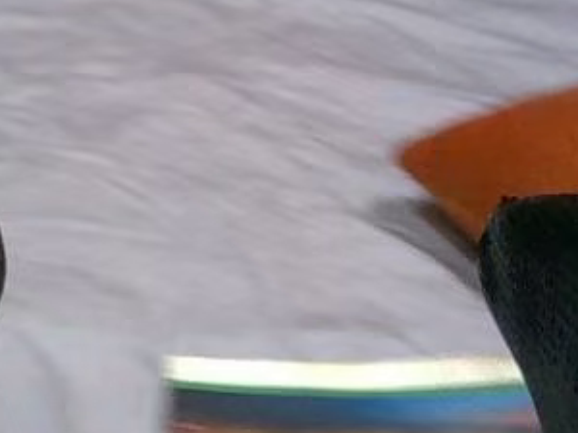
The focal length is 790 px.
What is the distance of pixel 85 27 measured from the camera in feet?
2.53

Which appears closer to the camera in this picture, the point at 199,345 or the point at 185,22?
the point at 199,345

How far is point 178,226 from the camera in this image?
533 millimetres

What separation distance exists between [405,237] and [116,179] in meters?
0.21

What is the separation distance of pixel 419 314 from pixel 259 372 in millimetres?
108

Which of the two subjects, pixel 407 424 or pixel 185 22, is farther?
pixel 185 22

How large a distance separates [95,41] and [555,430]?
72.4 cm

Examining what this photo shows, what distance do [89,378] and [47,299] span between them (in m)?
0.07

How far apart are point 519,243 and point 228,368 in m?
0.36

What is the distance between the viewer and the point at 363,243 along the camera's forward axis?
53.3 cm

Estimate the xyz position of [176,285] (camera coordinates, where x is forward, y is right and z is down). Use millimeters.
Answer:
(486, -71, 44)

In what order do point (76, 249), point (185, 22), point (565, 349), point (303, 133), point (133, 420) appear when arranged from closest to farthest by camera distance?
point (565, 349) < point (133, 420) < point (76, 249) < point (303, 133) < point (185, 22)

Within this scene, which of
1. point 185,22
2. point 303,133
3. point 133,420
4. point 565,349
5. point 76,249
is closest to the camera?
point 565,349

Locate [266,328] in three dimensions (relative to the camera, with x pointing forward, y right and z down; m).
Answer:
(0.465, -0.014, 0.066)

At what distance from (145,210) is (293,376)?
0.17 m

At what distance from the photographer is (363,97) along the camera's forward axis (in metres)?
0.69

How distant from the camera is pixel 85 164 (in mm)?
580

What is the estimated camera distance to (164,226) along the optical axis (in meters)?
0.53

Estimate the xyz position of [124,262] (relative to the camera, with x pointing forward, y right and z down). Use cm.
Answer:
(49.8, -10.6, 3.0)

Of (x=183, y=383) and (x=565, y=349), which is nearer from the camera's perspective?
(x=565, y=349)

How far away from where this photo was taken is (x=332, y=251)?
52.3 cm

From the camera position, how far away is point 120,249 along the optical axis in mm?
508

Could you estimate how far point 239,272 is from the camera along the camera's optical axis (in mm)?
501
